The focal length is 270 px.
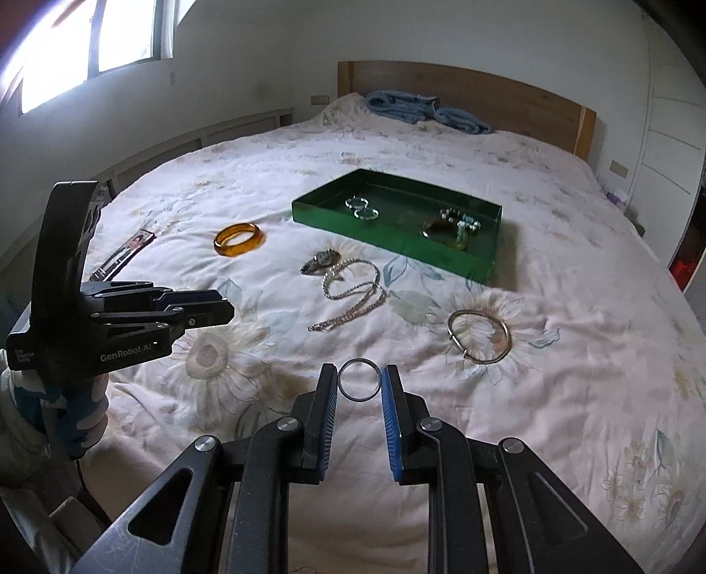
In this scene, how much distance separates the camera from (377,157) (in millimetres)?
725

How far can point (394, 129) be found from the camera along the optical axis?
1.249 meters

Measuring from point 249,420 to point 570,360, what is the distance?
0.315 meters

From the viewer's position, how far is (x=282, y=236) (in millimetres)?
377

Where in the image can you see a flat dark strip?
(124,256)

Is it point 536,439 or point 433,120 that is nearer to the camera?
point 536,439

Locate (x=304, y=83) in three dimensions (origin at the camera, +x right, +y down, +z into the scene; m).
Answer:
(-0.448, -1.779, 1.671)

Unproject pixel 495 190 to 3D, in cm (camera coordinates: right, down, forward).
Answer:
(34.1, -27.8, 58.1)

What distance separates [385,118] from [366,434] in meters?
1.629

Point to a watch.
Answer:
(320, 261)

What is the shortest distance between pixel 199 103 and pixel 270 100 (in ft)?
2.267

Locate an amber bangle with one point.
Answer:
[238,250]

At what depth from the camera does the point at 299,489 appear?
15.6 centimetres

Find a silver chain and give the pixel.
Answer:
(351, 314)

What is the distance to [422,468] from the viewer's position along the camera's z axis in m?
0.061

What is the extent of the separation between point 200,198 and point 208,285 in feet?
1.102

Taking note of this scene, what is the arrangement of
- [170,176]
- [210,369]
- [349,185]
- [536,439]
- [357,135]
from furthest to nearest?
1. [357,135]
2. [170,176]
3. [349,185]
4. [210,369]
5. [536,439]

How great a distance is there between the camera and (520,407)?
0.193 metres

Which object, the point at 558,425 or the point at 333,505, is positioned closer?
the point at 333,505

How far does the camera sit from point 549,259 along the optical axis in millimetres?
357

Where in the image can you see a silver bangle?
(450,329)

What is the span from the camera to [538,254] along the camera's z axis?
1.189ft

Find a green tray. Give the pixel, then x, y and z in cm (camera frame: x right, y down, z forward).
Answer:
(388, 241), at (3.8, -7.7, 34.5)
